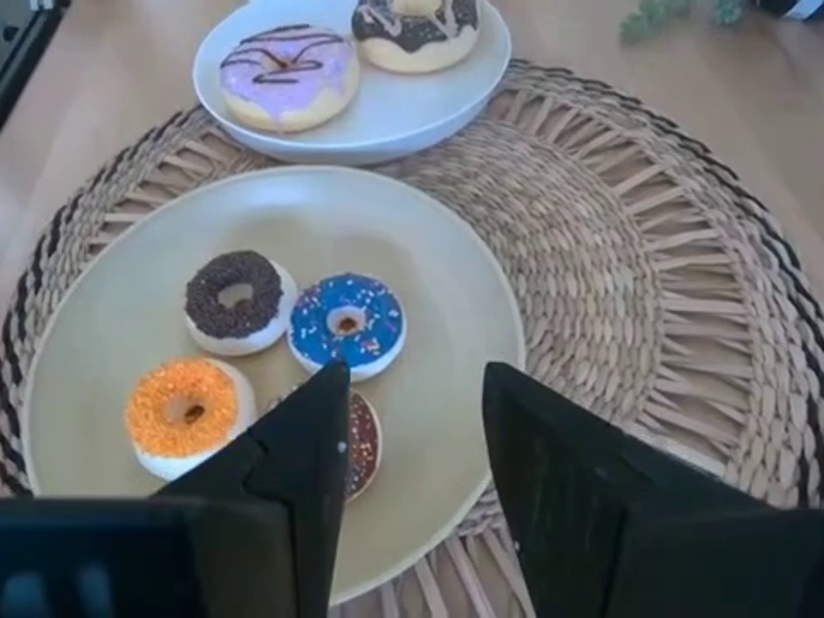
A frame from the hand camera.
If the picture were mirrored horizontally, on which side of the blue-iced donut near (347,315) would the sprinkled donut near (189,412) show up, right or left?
right
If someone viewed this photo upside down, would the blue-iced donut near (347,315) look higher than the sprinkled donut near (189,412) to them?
no
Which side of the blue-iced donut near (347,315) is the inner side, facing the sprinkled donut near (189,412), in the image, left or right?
left
